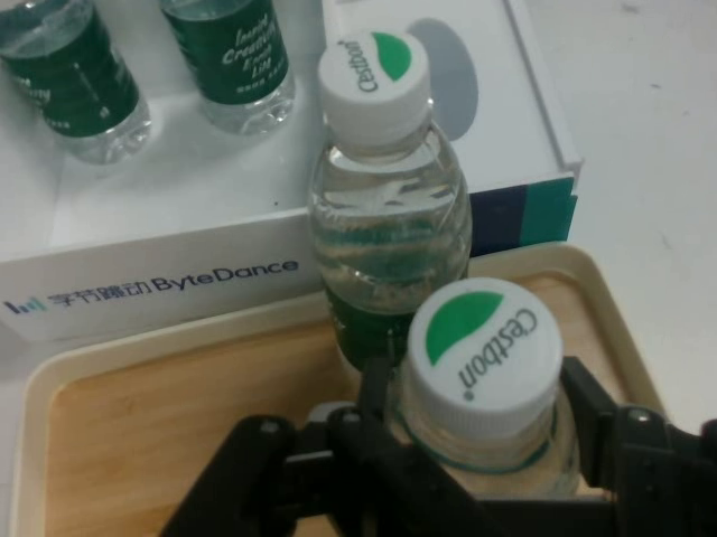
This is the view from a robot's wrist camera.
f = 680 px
Tell me how far it is between the white box located at column 205, row 207 and the white cap located at column 374, row 83. Measure in meters. A rough figure will do. Answer: Approx. 0.25 metres
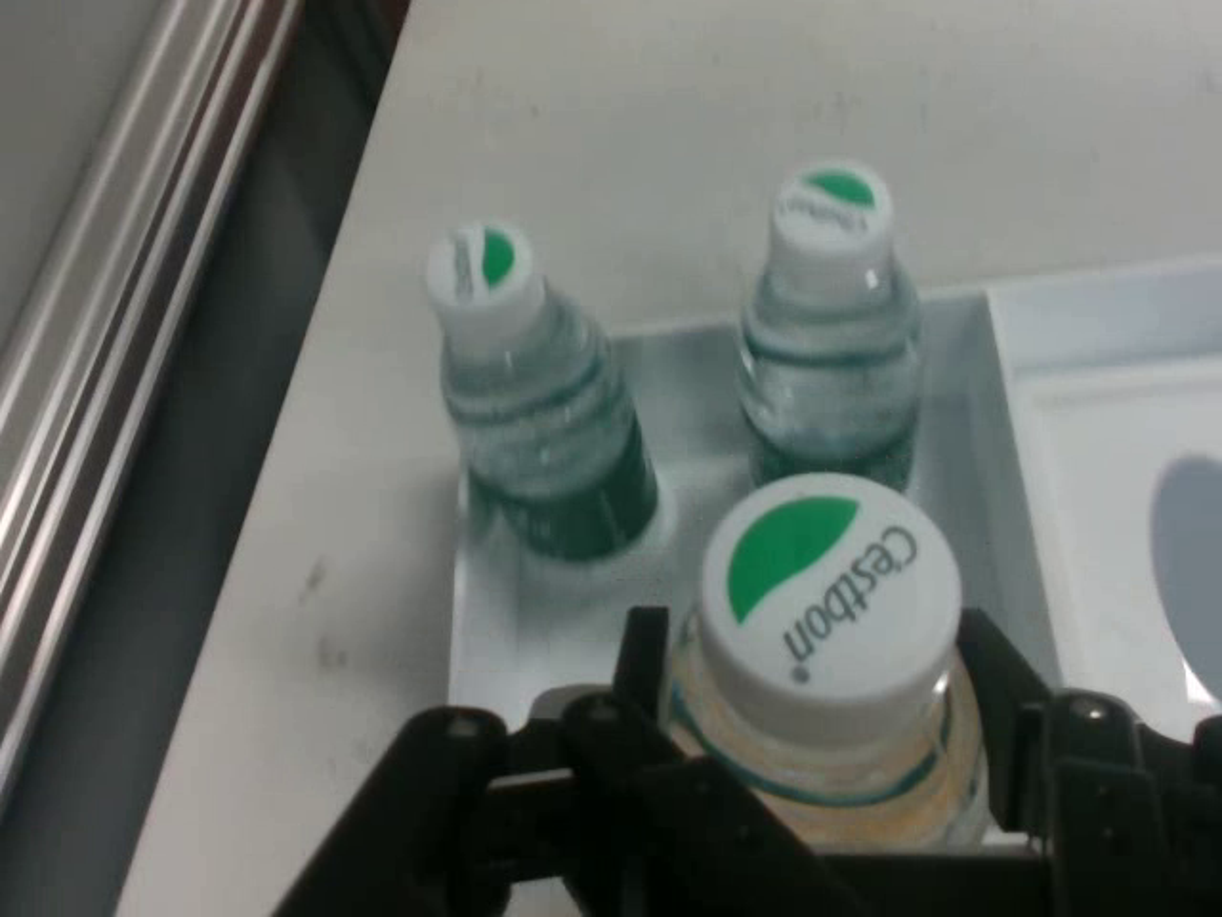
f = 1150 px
Tell me how far it is between the bottle located at column 541, row 409 and the white cap located at column 829, row 583. Measure in meters. A rough figure will do. Answer: Approx. 0.22 metres
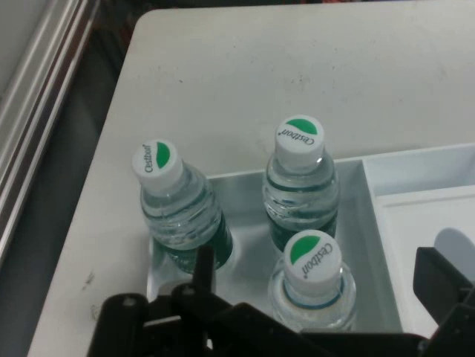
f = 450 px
Tell me how far it is between the bottle located at column 312, row 288 and the white cap located at column 157, row 163. Measure in meters. A rough figure will do. Answer: Approx. 0.13 metres
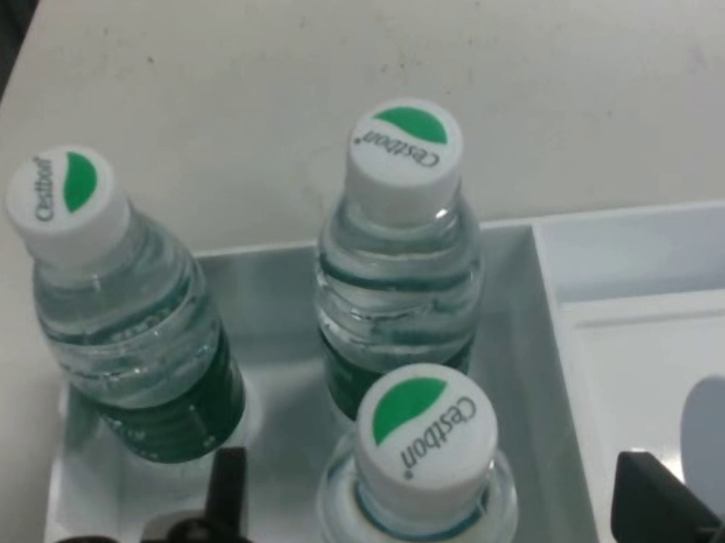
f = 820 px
Tell me how far it is between the white cap located at column 67, row 209 and the bottle located at column 399, row 268. Measure in meters. A rough figure will do. Answer: Approx. 0.10 metres
